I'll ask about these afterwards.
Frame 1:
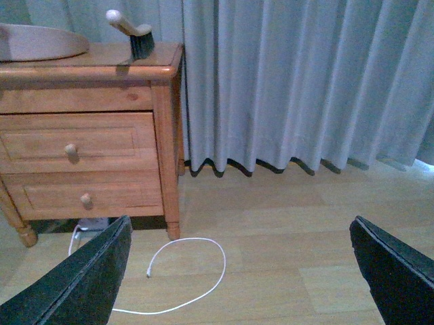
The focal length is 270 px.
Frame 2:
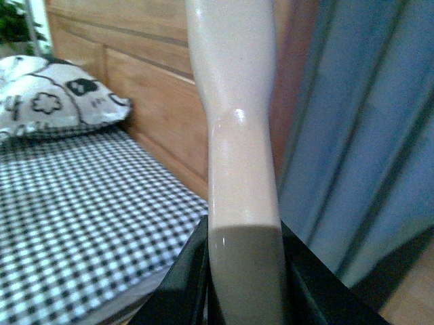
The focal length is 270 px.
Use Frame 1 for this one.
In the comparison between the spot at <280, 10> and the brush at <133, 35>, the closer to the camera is the brush at <133, 35>.
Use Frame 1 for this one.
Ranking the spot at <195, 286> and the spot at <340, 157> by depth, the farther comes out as the spot at <340, 157>.
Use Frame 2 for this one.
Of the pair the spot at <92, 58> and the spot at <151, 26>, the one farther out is the spot at <92, 58>.
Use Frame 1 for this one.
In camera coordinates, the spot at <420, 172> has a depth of 113 cm.
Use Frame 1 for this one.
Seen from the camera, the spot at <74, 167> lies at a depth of 63 cm.
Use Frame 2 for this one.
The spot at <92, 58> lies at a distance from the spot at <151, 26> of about 37 cm.
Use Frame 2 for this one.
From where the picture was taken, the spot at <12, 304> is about 37 cm away.
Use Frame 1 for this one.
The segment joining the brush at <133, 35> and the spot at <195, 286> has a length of 61 cm.
